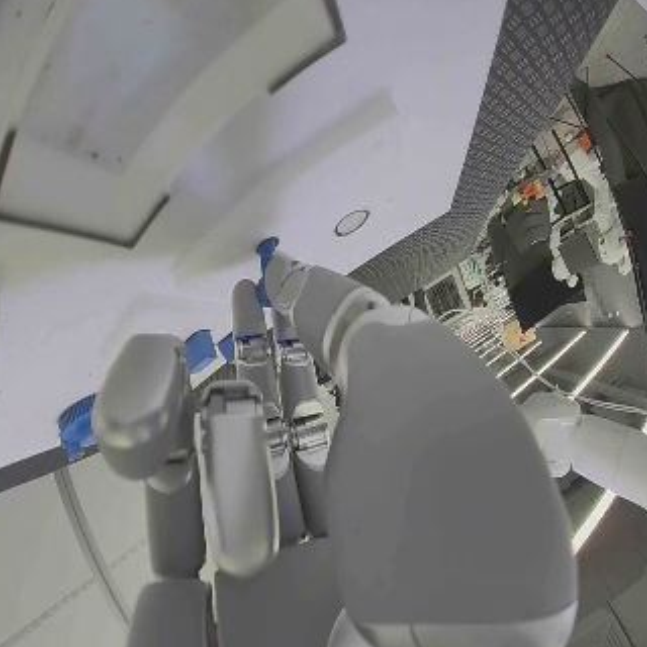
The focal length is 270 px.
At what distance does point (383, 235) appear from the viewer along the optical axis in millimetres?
195

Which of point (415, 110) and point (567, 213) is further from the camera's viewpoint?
point (567, 213)

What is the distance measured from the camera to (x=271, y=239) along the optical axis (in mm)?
128

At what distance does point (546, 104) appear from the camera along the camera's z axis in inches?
4.59

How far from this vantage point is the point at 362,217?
154 millimetres

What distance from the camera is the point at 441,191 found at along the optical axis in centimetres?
17.5

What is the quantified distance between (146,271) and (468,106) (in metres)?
0.147

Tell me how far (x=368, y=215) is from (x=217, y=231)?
8.8 centimetres

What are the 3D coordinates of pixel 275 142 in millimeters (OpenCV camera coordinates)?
(-15, -45, 79)

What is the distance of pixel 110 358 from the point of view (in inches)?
5.31

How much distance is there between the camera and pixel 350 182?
11.9 centimetres

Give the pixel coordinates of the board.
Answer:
(227, 55)

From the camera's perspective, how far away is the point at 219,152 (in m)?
0.072

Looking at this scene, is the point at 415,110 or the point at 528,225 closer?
the point at 415,110

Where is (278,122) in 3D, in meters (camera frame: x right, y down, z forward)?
(-0.014, -0.047, 0.072)

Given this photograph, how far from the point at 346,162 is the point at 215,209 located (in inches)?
2.07

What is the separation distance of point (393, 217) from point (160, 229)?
0.455 feet

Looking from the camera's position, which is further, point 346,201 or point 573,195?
point 573,195
